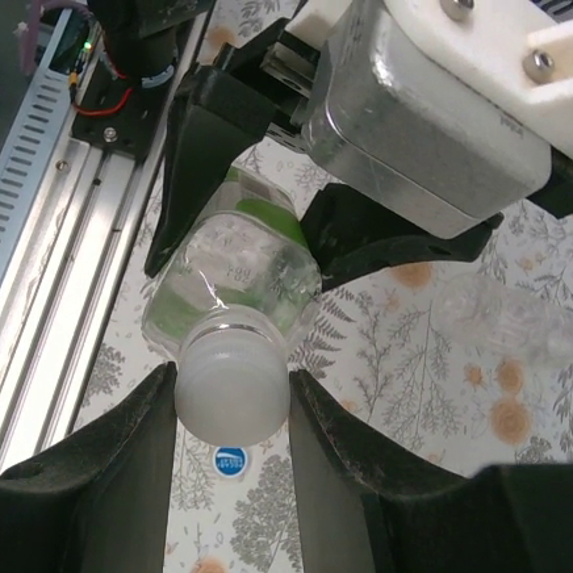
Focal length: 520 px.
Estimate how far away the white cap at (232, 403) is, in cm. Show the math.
Actual size ≈ 3.4 cm
Endpoints: (232, 327), (232, 446)
Size in the image = 446 − 327 = 119 px
Distance from the camera = focal length × actual size ÷ size in the image = 520 × 3.4 ÷ 119 = 14.9 cm
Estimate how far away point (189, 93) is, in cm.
14.1
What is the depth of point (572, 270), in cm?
53.4
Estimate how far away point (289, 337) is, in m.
0.185
